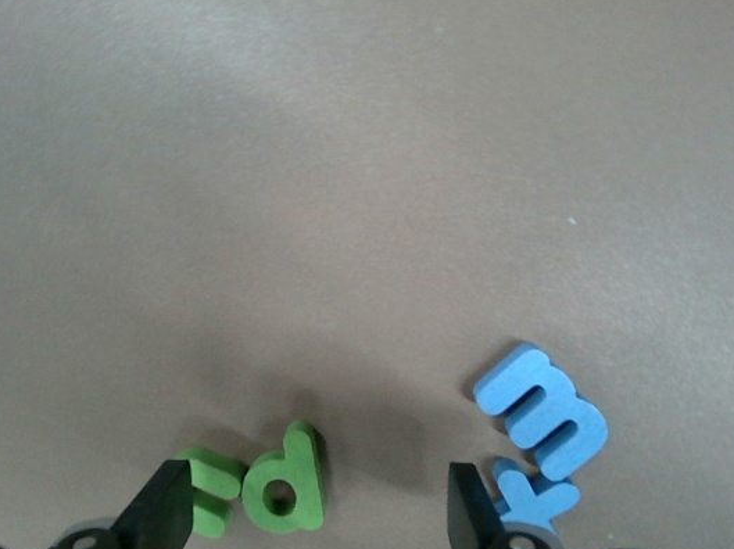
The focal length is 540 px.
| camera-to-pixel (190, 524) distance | 151 mm. |
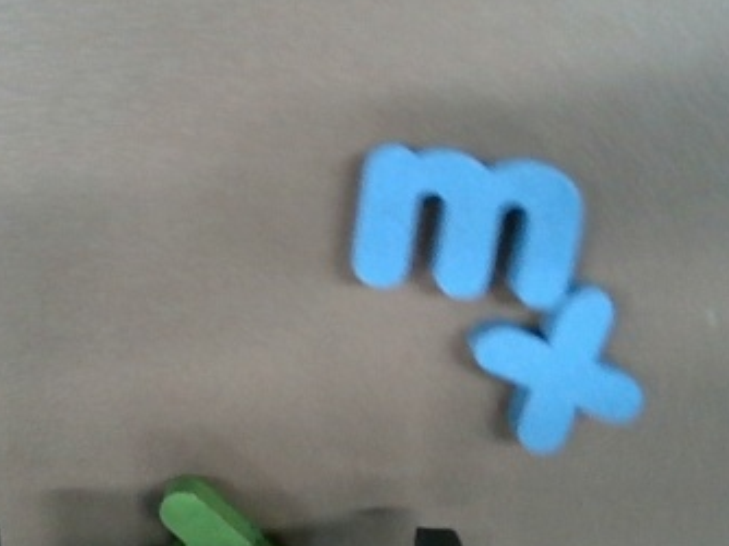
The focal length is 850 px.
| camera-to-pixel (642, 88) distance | 149 mm. |
